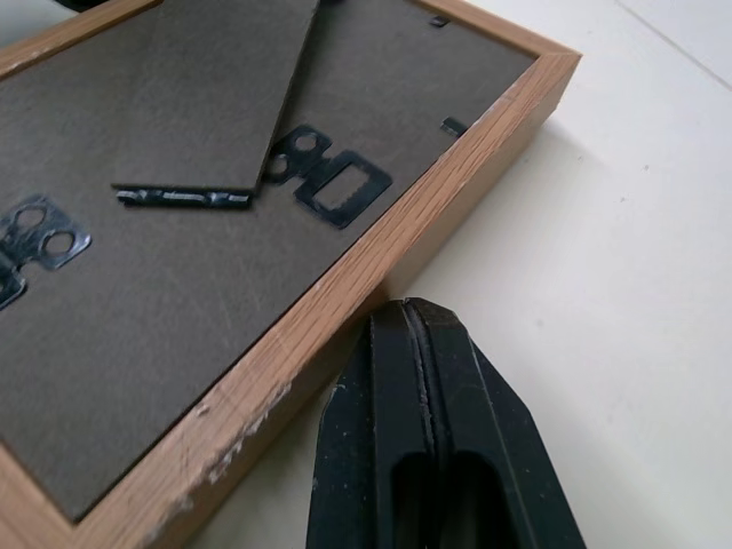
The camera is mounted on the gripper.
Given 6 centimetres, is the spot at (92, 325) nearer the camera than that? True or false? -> False
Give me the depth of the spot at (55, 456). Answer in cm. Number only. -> 7
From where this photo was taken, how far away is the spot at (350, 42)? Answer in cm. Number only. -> 13
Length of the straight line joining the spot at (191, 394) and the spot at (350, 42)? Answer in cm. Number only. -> 11
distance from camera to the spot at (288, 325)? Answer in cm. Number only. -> 8
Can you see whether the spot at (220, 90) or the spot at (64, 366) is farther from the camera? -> spot at (220, 90)
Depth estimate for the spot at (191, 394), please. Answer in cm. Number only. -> 7
